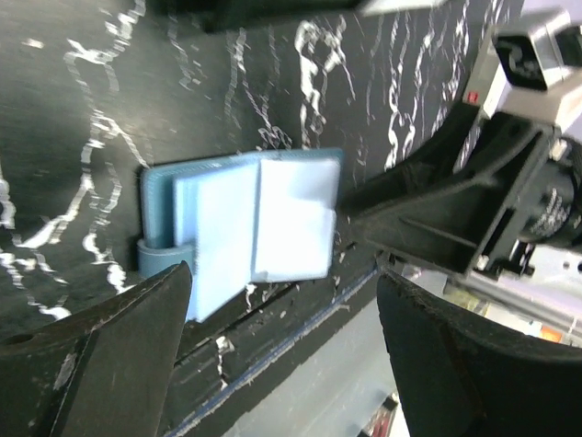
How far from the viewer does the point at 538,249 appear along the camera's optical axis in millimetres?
445

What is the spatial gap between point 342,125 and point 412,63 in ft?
0.413

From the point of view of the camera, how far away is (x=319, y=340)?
426 millimetres

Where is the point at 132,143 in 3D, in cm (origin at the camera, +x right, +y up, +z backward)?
(-8.0, 3.8, -18.1)

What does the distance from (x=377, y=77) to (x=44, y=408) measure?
13.25 inches

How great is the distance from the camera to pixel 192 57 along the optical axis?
7.47 inches

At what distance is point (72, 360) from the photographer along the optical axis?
0.063 m

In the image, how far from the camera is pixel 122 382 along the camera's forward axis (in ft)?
0.270

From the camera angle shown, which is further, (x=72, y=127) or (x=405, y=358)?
(x=72, y=127)

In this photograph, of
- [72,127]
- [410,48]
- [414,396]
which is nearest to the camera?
[414,396]

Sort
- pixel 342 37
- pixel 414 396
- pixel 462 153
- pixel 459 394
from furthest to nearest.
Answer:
pixel 342 37 > pixel 462 153 > pixel 414 396 > pixel 459 394

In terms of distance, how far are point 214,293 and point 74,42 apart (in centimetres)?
15.5

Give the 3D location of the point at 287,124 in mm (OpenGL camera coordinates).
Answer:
(-3, 68, -262)

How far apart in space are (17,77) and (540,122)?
0.812 ft

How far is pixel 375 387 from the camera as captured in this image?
2.285ft

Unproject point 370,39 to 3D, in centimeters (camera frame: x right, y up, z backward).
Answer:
(6.7, 15.0, -30.2)

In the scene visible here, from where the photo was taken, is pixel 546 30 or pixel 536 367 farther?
pixel 546 30

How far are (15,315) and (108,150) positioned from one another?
8.9 cm

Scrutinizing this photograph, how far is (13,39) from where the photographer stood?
0.134 metres

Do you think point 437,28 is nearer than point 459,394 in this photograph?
No

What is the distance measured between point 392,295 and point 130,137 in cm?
14.5

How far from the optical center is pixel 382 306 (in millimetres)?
126

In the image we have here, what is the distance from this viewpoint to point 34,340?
0.064 meters
